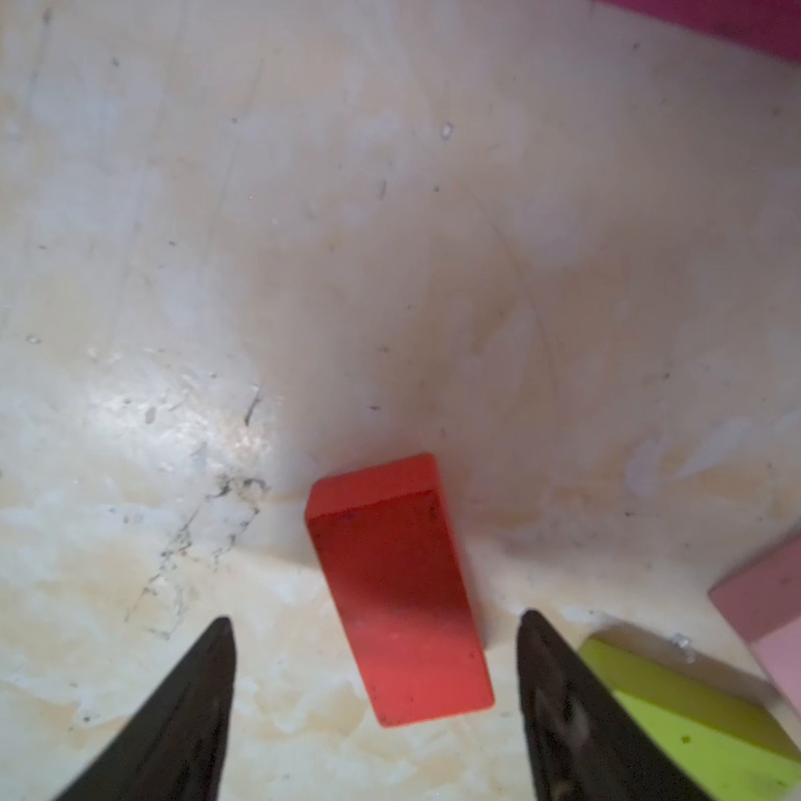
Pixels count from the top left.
- If someone pokes the right side of the small red rectangular block @ (x=396, y=589) from the camera's perspective, does it slide closer or farther with respect to the lime green block @ (x=694, y=727)?
- Farther
- If the small red rectangular block @ (x=396, y=589) tows the lime green block @ (x=694, y=727) behind it, which way is the pair heading in the image, right or left?
- Left
